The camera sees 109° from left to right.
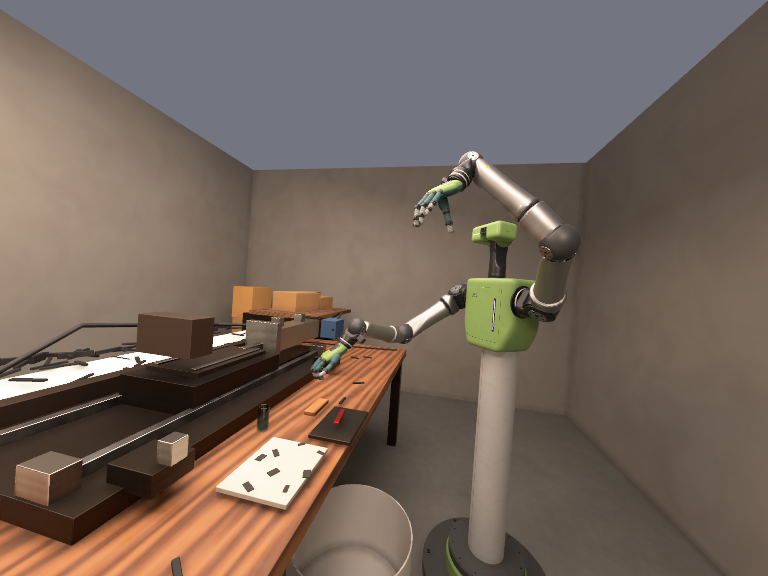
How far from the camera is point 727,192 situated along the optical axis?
56.55 inches

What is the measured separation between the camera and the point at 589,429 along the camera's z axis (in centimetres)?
254.7

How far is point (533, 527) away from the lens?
151.1 cm

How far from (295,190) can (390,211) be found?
1346mm

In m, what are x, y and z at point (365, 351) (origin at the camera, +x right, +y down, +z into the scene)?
(-0.141, 0.483, 2.092)

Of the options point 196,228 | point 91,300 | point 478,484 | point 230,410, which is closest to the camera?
point 230,410

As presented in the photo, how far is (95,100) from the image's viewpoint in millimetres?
2099

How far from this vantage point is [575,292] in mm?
2980

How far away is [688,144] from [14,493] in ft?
10.22

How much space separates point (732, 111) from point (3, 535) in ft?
9.91

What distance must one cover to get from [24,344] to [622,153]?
470.8cm

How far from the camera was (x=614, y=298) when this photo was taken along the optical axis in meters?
2.32

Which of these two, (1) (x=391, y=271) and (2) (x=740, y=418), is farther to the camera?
(1) (x=391, y=271)

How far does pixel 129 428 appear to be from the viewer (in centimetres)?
78.3

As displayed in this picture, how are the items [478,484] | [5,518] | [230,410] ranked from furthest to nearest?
[478,484]
[230,410]
[5,518]

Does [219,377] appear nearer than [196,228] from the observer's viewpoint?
Yes

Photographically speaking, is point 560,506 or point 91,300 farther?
point 91,300

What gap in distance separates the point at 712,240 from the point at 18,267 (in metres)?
4.16

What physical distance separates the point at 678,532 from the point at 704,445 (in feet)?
1.79

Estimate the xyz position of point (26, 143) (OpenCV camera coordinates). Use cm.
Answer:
(-230.6, -93.2, 177.5)

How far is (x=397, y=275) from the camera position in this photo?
11.123 ft

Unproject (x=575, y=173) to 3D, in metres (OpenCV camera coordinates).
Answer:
(2.082, -1.245, 2.990)

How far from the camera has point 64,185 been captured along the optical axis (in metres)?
1.96
